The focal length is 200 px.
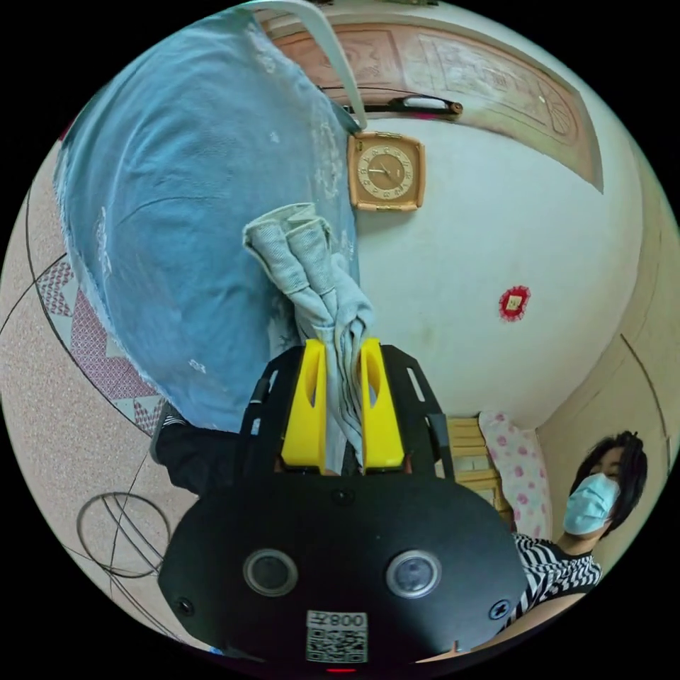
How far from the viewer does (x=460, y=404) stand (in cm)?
206.3

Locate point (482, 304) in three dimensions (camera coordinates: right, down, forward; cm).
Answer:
(108.5, -32.2, 132.0)

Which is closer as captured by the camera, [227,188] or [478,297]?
[227,188]

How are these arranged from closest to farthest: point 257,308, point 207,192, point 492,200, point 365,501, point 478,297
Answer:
1. point 365,501
2. point 207,192
3. point 257,308
4. point 492,200
5. point 478,297

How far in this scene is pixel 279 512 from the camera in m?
0.04

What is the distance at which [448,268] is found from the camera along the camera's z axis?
4.007 ft

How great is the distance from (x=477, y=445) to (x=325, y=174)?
2.75 m

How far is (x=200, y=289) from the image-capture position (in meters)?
0.19

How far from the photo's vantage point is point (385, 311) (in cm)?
151.2

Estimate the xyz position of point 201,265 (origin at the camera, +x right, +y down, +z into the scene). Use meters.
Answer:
(-0.161, -0.090, 0.179)

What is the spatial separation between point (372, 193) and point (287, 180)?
840 millimetres

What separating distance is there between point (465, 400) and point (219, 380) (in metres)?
2.43

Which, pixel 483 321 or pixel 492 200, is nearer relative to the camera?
pixel 492 200

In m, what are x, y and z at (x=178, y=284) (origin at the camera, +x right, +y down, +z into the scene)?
(-0.183, -0.067, 0.166)

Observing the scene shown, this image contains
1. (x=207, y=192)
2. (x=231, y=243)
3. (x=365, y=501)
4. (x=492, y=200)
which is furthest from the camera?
(x=492, y=200)

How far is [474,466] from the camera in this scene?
5.716 ft

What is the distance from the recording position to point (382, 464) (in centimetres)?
6.1

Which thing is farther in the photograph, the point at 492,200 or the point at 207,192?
the point at 492,200

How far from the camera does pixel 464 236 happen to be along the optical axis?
1062 millimetres

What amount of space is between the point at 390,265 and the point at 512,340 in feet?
4.38

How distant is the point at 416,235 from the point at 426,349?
961mm

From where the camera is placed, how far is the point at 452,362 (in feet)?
5.61

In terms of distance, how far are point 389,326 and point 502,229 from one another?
1141mm
